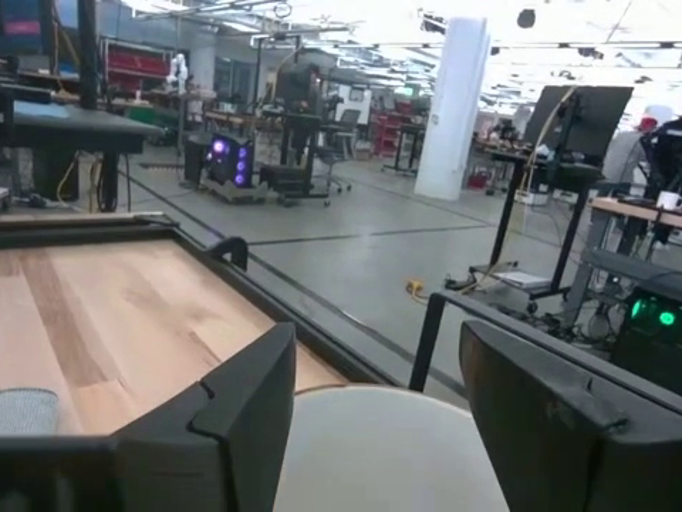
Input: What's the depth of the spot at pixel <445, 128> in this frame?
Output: approx. 535.3 centimetres
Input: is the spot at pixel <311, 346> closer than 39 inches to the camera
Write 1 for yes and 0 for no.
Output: 1
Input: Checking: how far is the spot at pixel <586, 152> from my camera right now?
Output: approx. 286.6 centimetres
